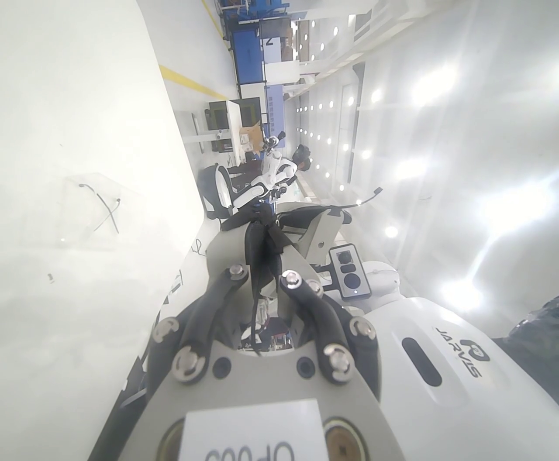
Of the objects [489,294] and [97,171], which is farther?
[489,294]

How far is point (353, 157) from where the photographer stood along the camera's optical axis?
572.8cm

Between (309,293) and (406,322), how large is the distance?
38.2 cm

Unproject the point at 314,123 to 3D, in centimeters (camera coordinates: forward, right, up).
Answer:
(654.7, 152.6, 353.3)

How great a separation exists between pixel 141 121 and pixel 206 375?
52.6 centimetres

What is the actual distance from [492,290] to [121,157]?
484.6cm

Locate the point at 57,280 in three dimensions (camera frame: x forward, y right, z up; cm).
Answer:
(23.5, -25.5, -6.2)

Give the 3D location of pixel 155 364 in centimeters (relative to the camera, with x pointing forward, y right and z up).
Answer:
(6.8, -4.0, -4.7)

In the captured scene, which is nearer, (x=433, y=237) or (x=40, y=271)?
(x=40, y=271)

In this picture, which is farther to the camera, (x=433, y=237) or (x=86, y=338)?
(x=433, y=237)

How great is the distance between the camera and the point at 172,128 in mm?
556

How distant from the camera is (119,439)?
17.11 inches

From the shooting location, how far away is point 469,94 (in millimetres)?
3172

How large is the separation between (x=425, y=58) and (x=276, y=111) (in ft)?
11.576

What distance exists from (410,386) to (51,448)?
17.92 inches

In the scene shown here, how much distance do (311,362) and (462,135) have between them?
4872mm

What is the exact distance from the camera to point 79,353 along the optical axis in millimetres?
250

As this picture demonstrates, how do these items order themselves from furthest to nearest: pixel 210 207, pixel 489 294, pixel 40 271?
1. pixel 489 294
2. pixel 210 207
3. pixel 40 271

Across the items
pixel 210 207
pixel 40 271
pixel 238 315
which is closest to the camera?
pixel 238 315

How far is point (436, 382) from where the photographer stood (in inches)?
11.10

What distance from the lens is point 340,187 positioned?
244.30 inches

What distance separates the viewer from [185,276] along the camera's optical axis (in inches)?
70.71

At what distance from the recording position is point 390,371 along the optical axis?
316 millimetres
